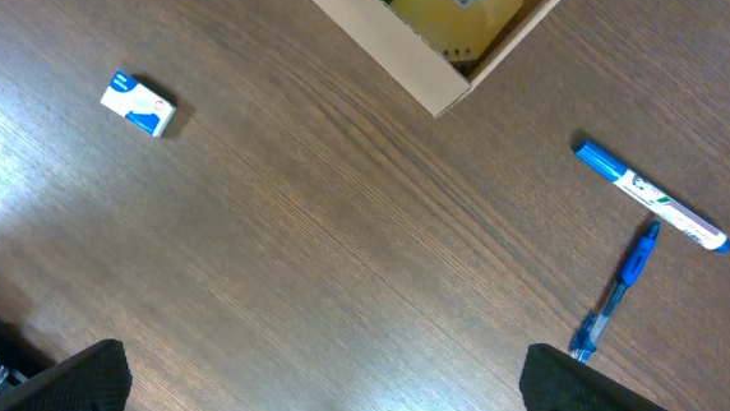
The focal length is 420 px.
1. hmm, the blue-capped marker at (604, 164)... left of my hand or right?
right
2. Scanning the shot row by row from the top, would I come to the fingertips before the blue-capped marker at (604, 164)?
no
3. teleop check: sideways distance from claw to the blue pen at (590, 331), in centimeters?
right: 21.4
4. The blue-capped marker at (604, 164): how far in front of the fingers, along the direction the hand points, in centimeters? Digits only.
23.5
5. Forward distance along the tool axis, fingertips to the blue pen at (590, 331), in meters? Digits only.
0.194
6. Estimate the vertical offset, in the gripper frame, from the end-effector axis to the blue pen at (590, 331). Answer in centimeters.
down: 15.9
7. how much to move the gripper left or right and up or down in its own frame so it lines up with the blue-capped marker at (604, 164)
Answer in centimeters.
right: 21.4, down: 2.9
